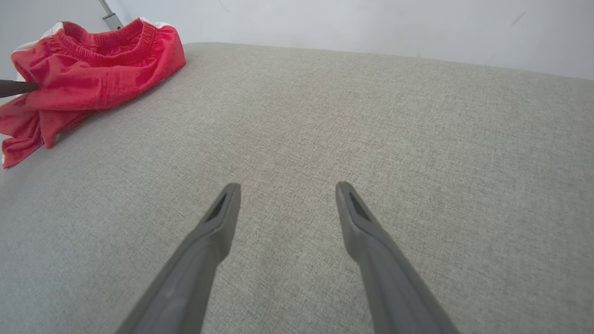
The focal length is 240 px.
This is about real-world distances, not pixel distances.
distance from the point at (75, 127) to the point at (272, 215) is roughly 32.3 centimeters
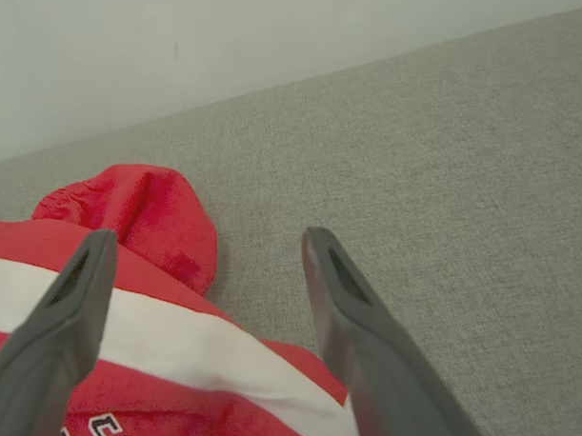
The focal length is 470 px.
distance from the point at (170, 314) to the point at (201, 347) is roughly 2.0 centimeters
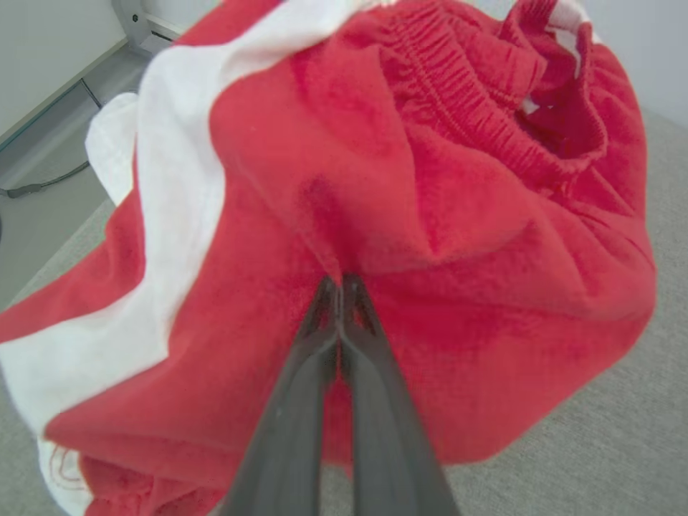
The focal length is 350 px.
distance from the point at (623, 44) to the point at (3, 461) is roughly 53.6 centimeters
